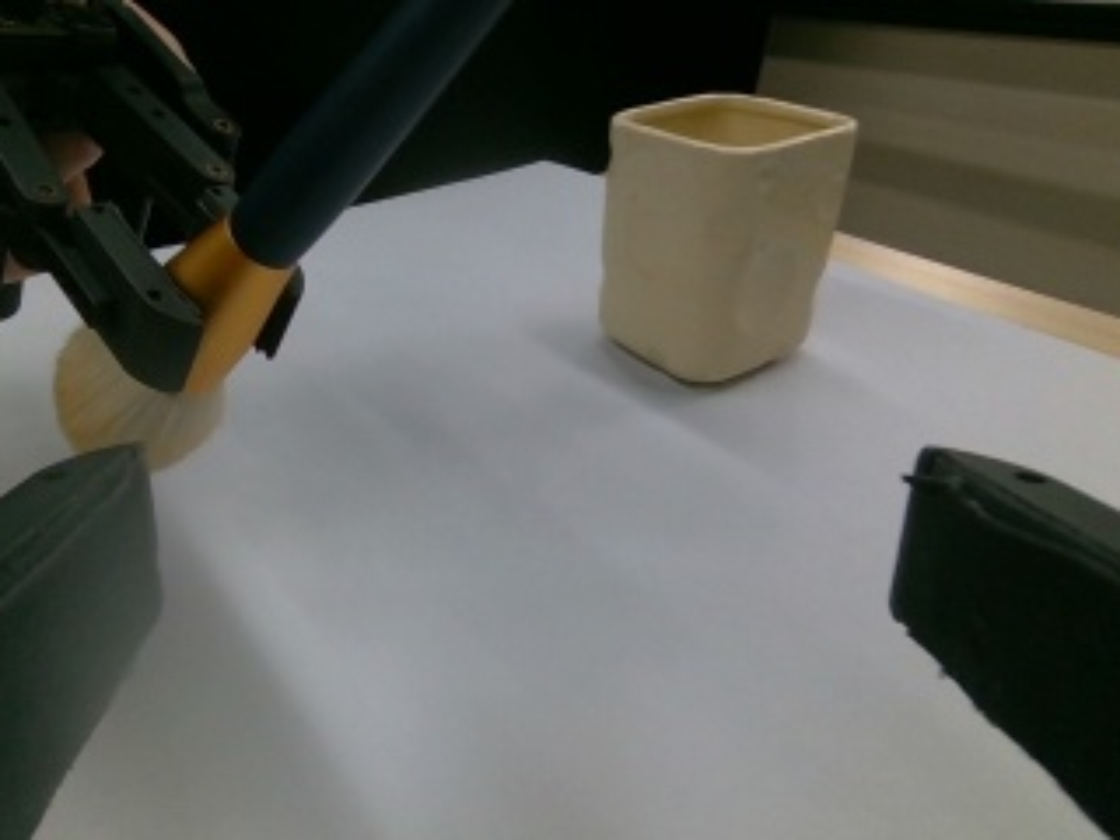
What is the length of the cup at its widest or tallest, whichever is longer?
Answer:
close to 138 millimetres
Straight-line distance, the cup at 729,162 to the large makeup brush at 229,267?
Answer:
Roughly 209 millimetres.
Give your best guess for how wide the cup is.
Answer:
Around 94 millimetres, I'd say.
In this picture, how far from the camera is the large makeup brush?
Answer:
Roughly 156 millimetres.
